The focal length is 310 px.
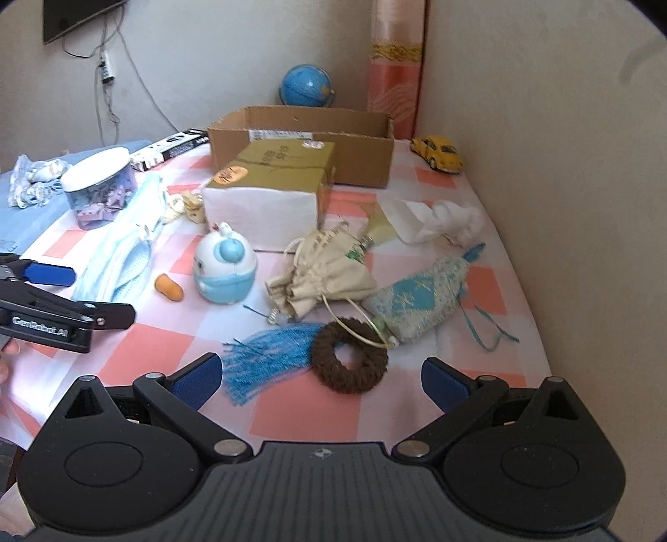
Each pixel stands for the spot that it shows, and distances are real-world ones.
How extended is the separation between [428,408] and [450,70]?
24.46 inches

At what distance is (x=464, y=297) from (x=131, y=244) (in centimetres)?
26.1

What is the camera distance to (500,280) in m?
0.241

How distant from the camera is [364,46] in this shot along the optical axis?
98.1cm

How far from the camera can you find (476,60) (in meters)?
0.337

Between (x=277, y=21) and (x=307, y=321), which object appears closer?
(x=307, y=321)

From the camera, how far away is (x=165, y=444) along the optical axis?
53mm

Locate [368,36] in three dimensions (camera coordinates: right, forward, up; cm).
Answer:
(18.5, 94.9, 100.9)

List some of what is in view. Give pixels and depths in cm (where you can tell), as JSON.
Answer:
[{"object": "blue tassel", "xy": [267, 352], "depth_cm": 18.5}, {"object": "brown scrunchie", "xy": [350, 361]}]

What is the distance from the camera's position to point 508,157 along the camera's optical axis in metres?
0.281

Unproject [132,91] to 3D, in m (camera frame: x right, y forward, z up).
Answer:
(-0.971, 1.134, 0.996)

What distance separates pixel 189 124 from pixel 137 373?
4.914 feet

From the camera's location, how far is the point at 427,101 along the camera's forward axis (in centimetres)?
68.1

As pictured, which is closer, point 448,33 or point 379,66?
point 448,33

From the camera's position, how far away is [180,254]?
0.851 ft

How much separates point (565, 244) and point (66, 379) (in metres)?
0.377

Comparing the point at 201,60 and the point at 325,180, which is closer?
the point at 325,180

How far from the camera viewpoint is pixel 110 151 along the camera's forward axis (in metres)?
0.312
